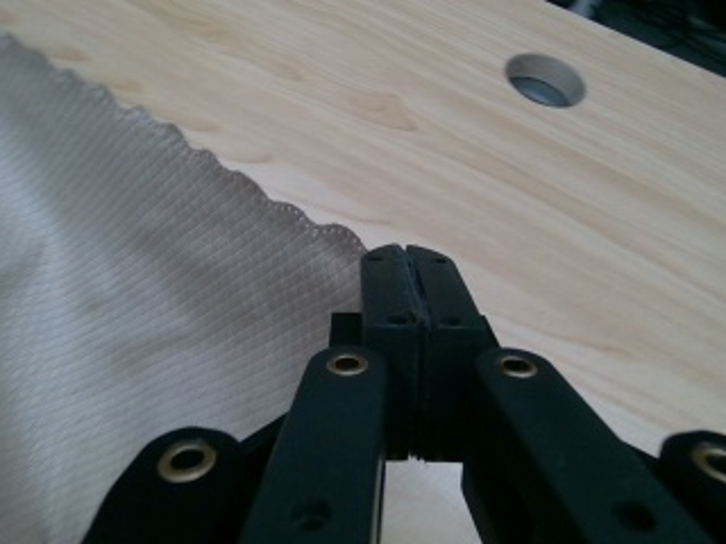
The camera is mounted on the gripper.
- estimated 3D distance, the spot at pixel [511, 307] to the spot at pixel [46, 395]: 0.175 meters
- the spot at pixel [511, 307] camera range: 0.206 meters
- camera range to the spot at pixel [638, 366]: 0.200 meters
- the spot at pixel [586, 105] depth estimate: 0.285 meters
